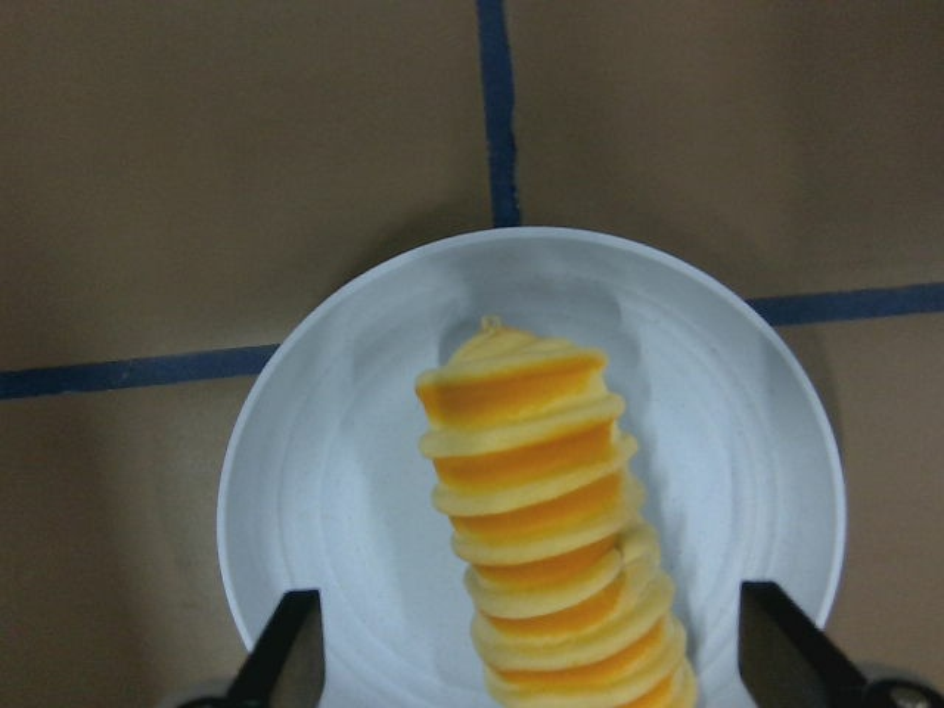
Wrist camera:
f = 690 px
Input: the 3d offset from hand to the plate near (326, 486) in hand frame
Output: 64 mm to the left, 2 mm up, 81 mm forward.
